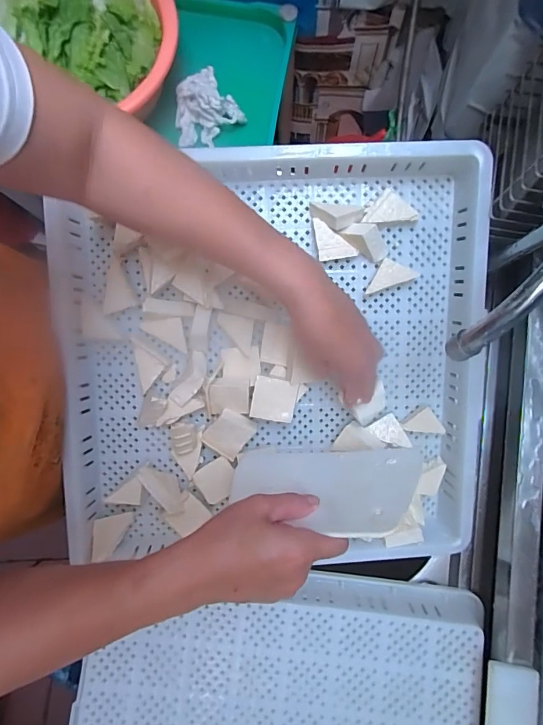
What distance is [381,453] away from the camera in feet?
1.329

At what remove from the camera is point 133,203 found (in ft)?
1.009

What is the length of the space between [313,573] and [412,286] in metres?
0.369

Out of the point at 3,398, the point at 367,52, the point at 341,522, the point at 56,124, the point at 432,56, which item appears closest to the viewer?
the point at 56,124

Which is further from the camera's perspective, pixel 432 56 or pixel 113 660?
pixel 432 56

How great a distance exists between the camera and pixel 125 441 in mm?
491

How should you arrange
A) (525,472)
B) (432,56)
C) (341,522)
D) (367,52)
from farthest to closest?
1. (367,52)
2. (432,56)
3. (525,472)
4. (341,522)

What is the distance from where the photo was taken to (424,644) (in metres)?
0.442

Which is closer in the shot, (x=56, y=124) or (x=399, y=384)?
(x=56, y=124)

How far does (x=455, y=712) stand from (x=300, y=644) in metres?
0.182

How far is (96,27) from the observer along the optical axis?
0.564 m

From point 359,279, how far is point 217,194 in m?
0.216

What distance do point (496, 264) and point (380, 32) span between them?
0.503 metres

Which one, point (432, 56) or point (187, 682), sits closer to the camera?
point (187, 682)

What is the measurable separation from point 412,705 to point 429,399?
33.6 centimetres

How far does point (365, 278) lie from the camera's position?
0.464 m

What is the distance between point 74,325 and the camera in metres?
0.455

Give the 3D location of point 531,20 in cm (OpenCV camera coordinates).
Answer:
(24.9, -32.8, 36.6)

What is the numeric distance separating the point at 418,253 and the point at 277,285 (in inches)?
8.42

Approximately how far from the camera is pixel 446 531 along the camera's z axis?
494 millimetres

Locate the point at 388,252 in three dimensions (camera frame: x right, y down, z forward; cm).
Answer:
(13.8, -13.0, 45.9)

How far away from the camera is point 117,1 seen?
22.70 inches

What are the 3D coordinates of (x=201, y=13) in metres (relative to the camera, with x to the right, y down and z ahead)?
(-0.116, -0.589, 0.656)
